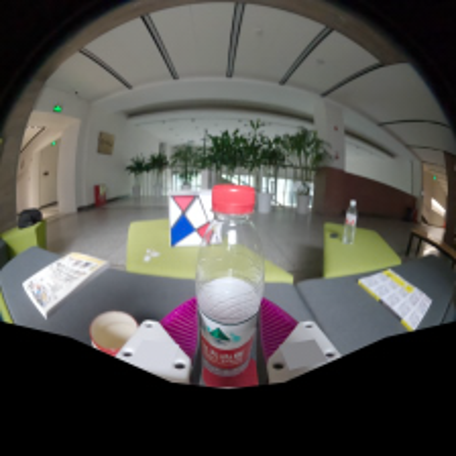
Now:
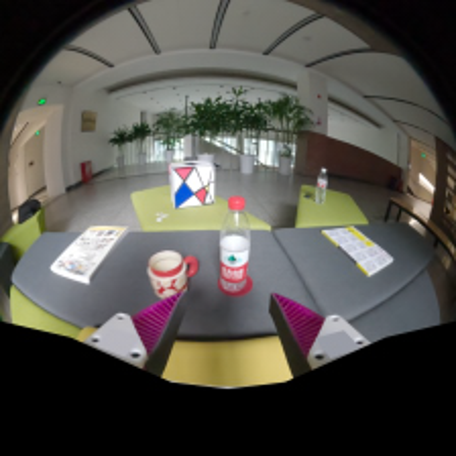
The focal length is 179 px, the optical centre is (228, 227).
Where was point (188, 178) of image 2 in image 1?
[189, 209]
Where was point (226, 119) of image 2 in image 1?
[244, 153]
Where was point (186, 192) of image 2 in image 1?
[185, 227]
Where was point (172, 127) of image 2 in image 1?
[189, 161]
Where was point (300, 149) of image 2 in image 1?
[318, 186]
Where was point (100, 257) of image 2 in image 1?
[65, 292]
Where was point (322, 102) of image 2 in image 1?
[339, 135]
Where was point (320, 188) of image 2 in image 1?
[349, 225]
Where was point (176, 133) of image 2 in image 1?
[194, 168]
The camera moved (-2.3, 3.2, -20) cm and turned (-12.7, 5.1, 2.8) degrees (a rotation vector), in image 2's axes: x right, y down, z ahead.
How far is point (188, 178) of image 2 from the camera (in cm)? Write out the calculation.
In image 1: (189, 209)
Lens distortion: small
Corrected for the turn = (189, 209) rotated by (12.7, -5.1, -2.8) degrees = (168, 169)
Parallax in x = 168 - 188 = -20 px
Pixels from centre = 168 - 228 = -60 px
Depth = (focal length * move right - pixels from centre * move ahead) / parallax = (179 * (-2.3) - (-60) * (-20)) / (-20) = (-411.7 - 1200) / (-20) = -1611.7 / (-20) = 80.6 cm
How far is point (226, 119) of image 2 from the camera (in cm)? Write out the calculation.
In image 1: (244, 153)
Lens distortion: too large to triangulate
Depth by eye ≈ 318.0 cm
